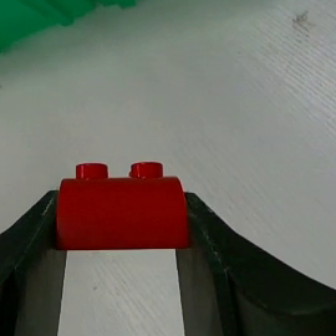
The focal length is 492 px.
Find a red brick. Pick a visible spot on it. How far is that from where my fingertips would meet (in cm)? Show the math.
Where the fingertips would meet: at (121, 202), depth ≈ 14.9 cm
Red brick: at (123, 204), depth ≈ 12.0 cm
Forward = object depth - fingertip depth = 12.0 - 14.9 = -2.9 cm
Right of the fingertips ≈ 0.1 cm
Down from the fingertips ≈ -0.3 cm
Total distance = sqrt(forward^2 + right^2 + down^2) = sqrt((-2.9)^2 + 0.1^2 + (-0.3)^2) = 2.9 cm
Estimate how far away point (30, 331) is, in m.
0.090
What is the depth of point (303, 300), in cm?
6.8
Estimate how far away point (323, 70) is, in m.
0.330
